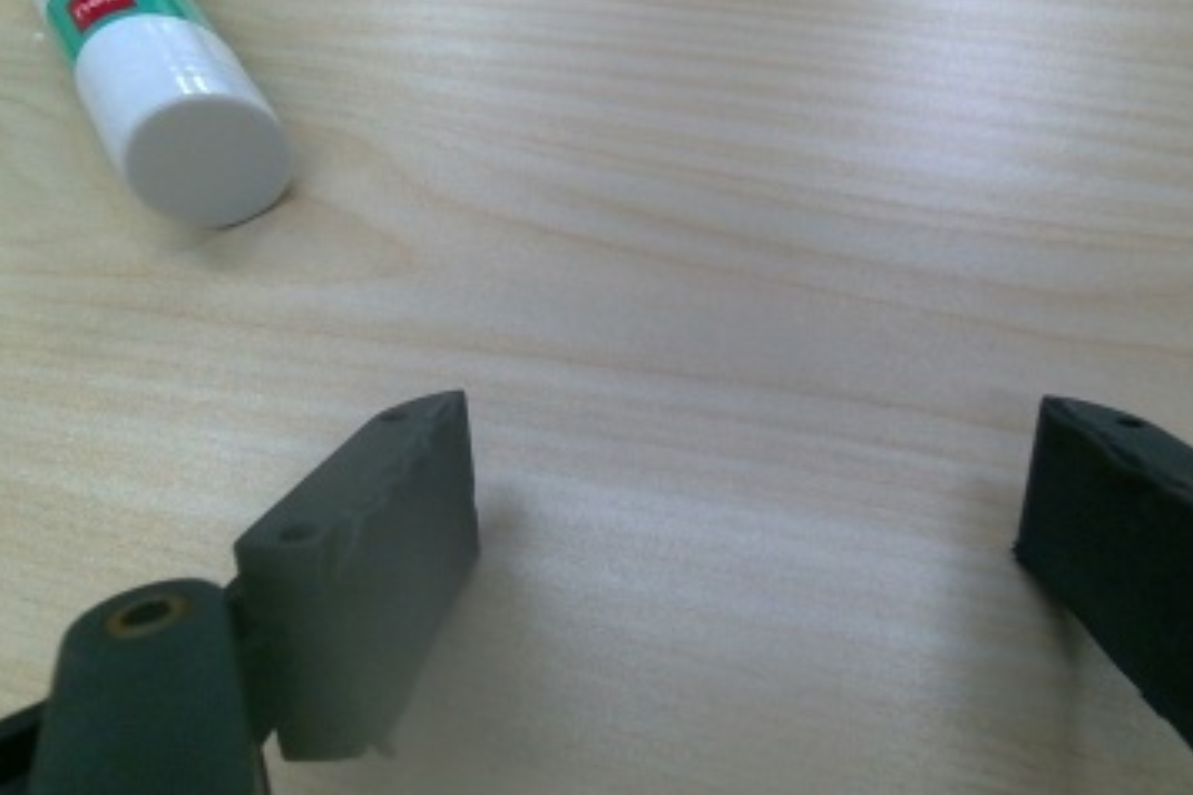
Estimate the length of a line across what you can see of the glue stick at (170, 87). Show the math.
Actual size ≈ 2.6 cm
Edge pixels: (102, 133), (230, 48)
Size in pixels = √((230 − 102)² + (133 − 48)²) = 154 px
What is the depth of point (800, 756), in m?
0.09
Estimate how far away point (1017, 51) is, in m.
0.16
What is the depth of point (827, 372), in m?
0.12
